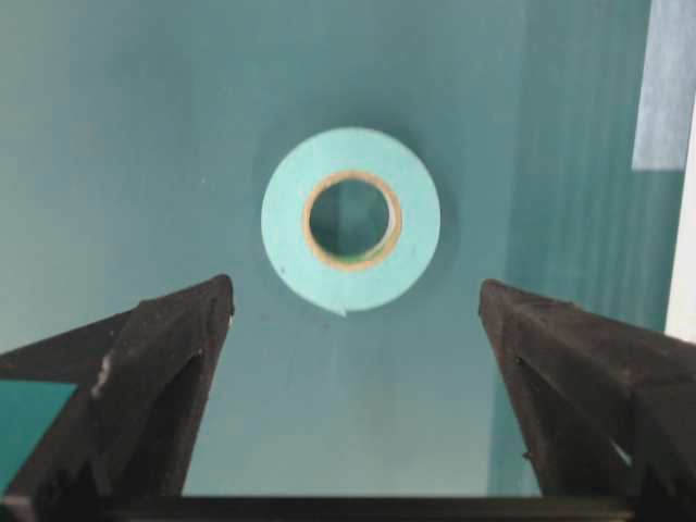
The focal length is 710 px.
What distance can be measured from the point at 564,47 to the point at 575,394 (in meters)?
0.14

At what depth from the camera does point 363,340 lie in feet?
0.75

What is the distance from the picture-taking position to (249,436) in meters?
0.23

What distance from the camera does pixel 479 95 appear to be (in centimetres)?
21.7

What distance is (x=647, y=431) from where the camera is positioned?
8.9cm

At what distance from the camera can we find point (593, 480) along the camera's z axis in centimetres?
11.7

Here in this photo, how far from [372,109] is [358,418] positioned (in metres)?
0.10

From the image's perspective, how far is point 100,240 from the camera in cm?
21.6

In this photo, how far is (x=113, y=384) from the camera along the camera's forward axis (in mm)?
95

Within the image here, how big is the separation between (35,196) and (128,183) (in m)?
0.03

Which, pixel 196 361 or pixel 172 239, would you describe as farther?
pixel 172 239

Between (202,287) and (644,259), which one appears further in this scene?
(644,259)

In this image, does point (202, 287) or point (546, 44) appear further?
point (546, 44)

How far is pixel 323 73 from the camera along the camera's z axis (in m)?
0.21

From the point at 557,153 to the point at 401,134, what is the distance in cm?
5.0

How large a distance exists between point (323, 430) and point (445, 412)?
4.1 centimetres

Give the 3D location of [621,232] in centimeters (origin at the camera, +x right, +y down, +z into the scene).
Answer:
(9.0, -1.3, 22.8)

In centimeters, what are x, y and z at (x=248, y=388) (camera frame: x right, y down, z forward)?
(-3.1, 3.8, 22.7)

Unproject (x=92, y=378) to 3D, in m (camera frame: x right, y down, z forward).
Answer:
(-0.033, 0.014, 0.092)

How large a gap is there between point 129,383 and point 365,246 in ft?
0.42

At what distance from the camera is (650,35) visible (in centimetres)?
21.8
